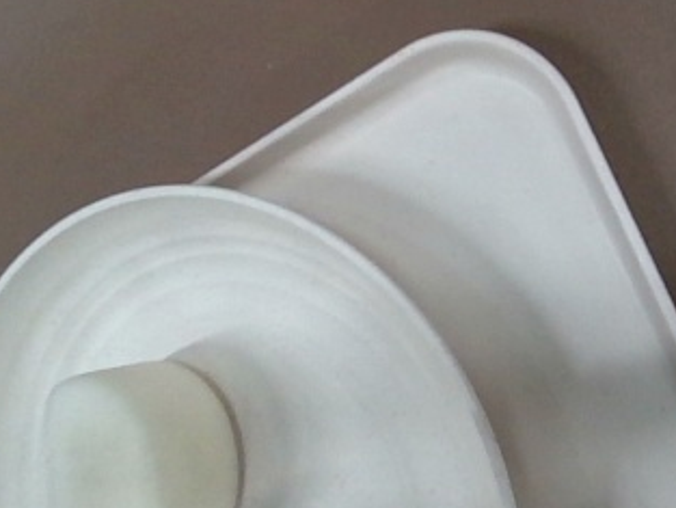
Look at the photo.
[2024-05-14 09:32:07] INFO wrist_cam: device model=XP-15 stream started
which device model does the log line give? XP-15
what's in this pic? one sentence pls A round white dish holding a pale, smooth-sided object overlaps a white tray with rounded corners on a brown surface.
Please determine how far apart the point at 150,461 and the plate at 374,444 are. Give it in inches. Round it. 2
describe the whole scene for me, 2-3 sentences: A round white plate or shallow bowl sits at the lower left with a pale off-white object in it. It overlaps a white tray with a raised rim and rounded corners, and nothing is visible on the part of the tray in view. Both are on a plain brown surface, and the image is a bit soft.
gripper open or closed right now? Can't tell, no gripper in view
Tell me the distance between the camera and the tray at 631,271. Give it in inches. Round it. 8
